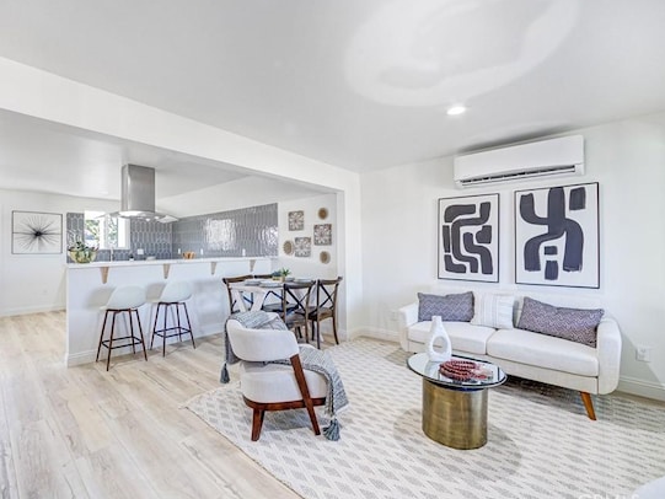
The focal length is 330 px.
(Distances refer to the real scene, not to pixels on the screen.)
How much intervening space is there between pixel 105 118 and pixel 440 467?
10.5 feet

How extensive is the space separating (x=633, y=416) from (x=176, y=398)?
12.1 feet

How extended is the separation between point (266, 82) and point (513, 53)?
153 cm

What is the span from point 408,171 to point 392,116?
169 centimetres

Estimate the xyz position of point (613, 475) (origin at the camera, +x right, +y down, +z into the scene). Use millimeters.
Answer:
(1602, 1290, 1966)

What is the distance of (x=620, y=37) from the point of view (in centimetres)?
186

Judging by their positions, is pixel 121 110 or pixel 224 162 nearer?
pixel 121 110

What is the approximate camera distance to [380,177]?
15.5 feet

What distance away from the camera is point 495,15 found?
1.66m

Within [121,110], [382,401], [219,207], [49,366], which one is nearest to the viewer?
[121,110]

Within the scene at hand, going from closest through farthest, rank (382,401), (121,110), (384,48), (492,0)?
(492,0), (384,48), (121,110), (382,401)

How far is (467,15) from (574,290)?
2835 mm

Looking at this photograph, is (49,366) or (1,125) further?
(49,366)

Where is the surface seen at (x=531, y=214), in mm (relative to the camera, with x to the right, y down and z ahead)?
(2050, -363, 3515)

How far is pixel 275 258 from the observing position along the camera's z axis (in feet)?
18.7

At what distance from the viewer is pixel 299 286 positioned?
403cm

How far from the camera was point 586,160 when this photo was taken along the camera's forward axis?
325 cm

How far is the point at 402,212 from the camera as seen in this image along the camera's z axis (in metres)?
4.51

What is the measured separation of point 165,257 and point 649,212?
8.73 metres

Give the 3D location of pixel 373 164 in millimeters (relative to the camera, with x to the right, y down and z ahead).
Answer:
(529, -1139, 4406)

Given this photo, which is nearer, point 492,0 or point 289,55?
point 492,0

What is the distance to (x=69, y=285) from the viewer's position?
11.5 ft

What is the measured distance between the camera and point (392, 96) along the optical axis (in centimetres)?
248
